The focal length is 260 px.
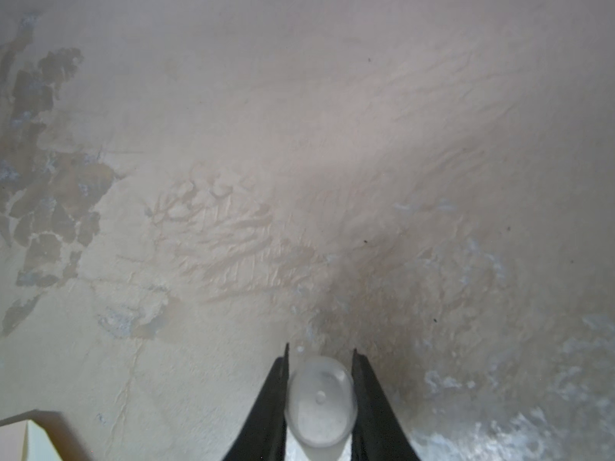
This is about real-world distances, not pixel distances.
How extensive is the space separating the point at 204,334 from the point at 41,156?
157 mm

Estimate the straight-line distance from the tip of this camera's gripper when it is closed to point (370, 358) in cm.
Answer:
2.8

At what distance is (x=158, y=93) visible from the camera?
0.155 m

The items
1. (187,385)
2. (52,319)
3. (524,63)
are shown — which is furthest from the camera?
(52,319)

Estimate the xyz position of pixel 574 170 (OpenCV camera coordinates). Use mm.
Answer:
(106, -22, 97)

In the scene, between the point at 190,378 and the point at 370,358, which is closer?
the point at 370,358

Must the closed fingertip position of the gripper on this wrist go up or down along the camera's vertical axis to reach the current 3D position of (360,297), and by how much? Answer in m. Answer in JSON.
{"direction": "up", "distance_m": 0.022}

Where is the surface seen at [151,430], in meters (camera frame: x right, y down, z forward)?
(-0.078, 0.094, 0.135)

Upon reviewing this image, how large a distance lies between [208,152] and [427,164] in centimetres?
11.1

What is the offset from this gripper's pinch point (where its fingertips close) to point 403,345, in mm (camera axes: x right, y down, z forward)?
(37, -4, 13)

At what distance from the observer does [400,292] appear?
110 mm

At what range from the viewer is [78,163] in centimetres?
16.5

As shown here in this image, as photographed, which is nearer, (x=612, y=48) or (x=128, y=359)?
(x=612, y=48)

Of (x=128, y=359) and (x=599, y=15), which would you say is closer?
(x=599, y=15)

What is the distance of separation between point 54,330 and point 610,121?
28.8cm

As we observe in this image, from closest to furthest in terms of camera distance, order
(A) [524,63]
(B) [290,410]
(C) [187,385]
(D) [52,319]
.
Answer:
(B) [290,410] < (A) [524,63] < (C) [187,385] < (D) [52,319]

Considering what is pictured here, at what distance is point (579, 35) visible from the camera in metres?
0.100

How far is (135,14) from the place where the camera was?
16.6cm

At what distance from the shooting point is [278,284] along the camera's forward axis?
0.125 meters

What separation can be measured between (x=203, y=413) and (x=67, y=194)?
0.146 metres

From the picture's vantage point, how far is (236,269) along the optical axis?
13.1 centimetres

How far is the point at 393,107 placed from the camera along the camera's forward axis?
0.387 ft

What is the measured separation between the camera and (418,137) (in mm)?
114

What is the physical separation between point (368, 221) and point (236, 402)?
0.100 metres

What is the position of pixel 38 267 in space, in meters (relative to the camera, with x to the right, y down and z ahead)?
(-0.162, 0.021, 0.166)

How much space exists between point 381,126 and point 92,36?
196 mm

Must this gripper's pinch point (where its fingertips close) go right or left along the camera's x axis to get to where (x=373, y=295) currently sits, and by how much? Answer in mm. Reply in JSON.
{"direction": "right", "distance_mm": 25}
